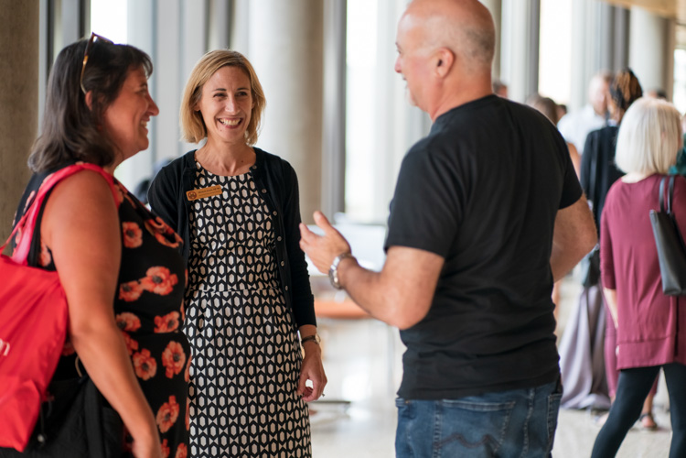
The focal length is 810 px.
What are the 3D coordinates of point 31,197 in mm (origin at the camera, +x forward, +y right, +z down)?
(1620, -625, -63)

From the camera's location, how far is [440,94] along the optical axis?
5.87 ft

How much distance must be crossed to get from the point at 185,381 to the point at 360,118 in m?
8.28

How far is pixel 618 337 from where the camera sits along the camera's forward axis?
3564mm

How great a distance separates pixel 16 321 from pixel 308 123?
5.73m

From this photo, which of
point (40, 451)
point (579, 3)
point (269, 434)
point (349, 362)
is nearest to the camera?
point (40, 451)

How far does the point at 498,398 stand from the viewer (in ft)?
5.73

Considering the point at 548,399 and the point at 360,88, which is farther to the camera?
the point at 360,88

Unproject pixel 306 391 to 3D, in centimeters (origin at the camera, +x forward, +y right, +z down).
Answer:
(254, -11, 51)

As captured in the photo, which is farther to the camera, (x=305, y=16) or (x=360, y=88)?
(x=360, y=88)

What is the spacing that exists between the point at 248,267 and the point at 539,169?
986 mm

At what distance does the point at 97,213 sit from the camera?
1.57m

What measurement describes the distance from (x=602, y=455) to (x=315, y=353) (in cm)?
160

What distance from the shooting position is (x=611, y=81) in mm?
5523

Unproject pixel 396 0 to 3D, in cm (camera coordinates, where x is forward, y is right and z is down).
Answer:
(997, 66, -282)

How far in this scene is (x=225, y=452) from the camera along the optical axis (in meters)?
2.37

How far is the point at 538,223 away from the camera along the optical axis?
1820mm

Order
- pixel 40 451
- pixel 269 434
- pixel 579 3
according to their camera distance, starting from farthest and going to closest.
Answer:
pixel 579 3 > pixel 269 434 > pixel 40 451

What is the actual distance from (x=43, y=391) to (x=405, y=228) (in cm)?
78

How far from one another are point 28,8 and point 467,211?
206 centimetres

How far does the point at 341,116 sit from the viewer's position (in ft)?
30.8

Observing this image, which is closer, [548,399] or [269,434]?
[548,399]

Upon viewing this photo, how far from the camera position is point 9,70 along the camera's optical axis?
9.60 feet
